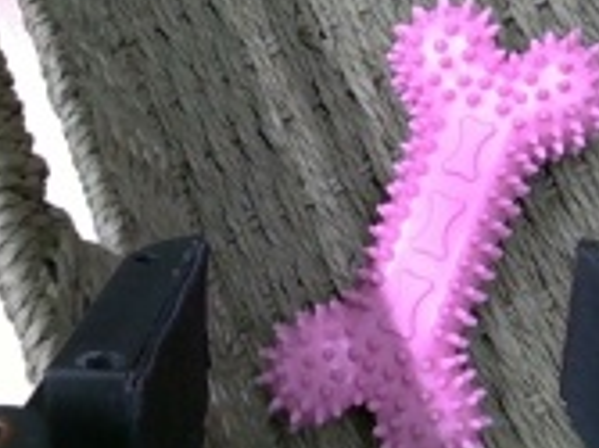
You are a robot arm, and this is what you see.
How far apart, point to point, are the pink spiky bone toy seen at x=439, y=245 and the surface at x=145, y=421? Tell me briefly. Just about 125 millimetres.
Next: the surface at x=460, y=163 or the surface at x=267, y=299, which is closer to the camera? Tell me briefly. It's the surface at x=460, y=163.
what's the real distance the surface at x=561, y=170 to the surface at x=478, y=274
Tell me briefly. Approximately 45 millimetres.
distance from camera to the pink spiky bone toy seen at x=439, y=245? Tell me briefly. Looks like 187 millimetres.
